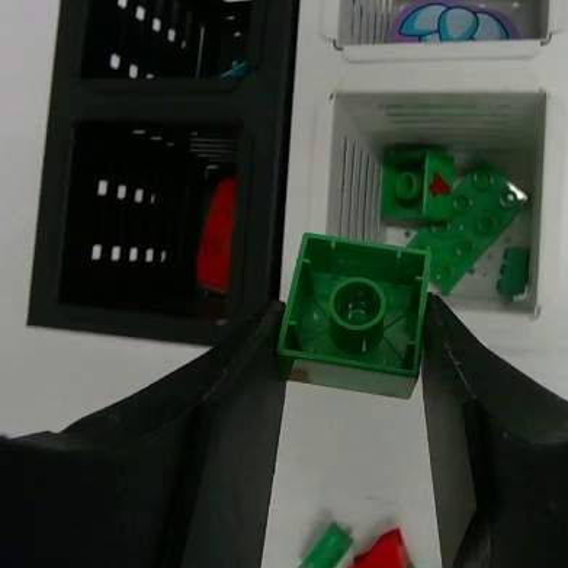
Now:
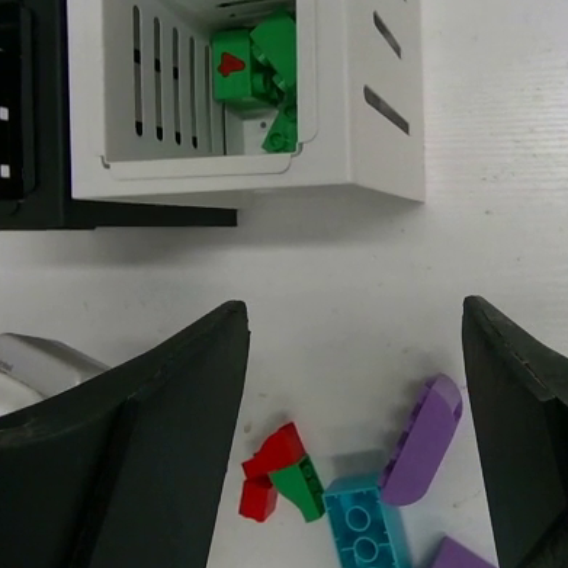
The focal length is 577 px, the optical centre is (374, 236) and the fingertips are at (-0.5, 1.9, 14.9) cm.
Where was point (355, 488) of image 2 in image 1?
out of view
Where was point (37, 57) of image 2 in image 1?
[253, 179]
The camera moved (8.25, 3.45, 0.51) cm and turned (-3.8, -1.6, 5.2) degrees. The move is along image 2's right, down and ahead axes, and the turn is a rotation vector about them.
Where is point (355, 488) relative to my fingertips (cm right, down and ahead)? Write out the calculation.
Match in image 1: out of view, so can't triangulate
Estimated depth: about 29.3 cm
Right of the camera = (x - centre x) * depth / focal length = (355 - 374) * 29.3 / 577 = -1.0 cm
Down from the camera = (y - centre y) * depth / focal length = (488 - 236) * 29.3 / 577 = 12.8 cm
Offset = (right, down, depth) - fingertips = (-1.0, 12.8, 29.3) - (-0.5, 1.9, 14.9) = (-0.5, 10.9, 14.4) cm
Would closing now pinch that exact spot? no
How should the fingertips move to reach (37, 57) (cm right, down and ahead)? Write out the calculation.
Match in image 1: (253, 179)
Lens distortion: small
Without the rotation = (253, 179) rotated by (3.8, 1.6, -5.2) degrees = (262, 151)
Parallax in x = 262 - 37 = 225 px
Pixels from centre = 262 - 374 = -112 px
Depth = (focal length * move right - pixels from centre * move ahead) / parallax = (577 * 8.25 - (-112) * 0.51) / 225 = (4760.25 - (-57.12)) / 225 = 4817.37 / 225 = 21.4 cm
Right of the camera: about -12.7 cm
Down from the camera: about -6.7 cm
Offset = (right, down, depth) - fingertips = (-12.7, -6.7, 21.4) - (-0.5, 1.9, 14.9) = (-12.2, -8.6, 6.5) cm
Would closing now pinch that exact spot? no
